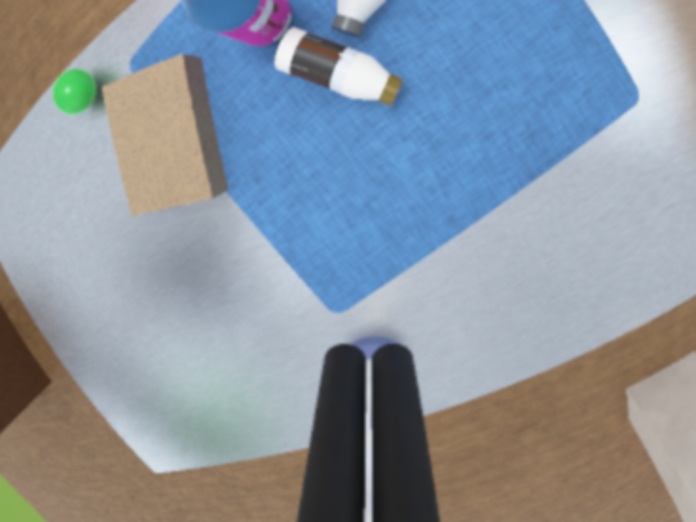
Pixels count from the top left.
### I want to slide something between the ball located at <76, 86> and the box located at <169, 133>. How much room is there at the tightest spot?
1.3 inches

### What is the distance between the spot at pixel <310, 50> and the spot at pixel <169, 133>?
6.5 inches

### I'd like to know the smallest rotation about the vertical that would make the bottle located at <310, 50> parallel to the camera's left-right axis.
23 degrees

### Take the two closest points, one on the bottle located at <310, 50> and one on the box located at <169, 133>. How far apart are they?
3.5 inches

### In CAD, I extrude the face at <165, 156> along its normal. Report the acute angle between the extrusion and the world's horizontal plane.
90 degrees

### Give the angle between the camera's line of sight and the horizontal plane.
67 degrees

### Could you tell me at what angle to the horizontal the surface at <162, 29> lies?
1 degree

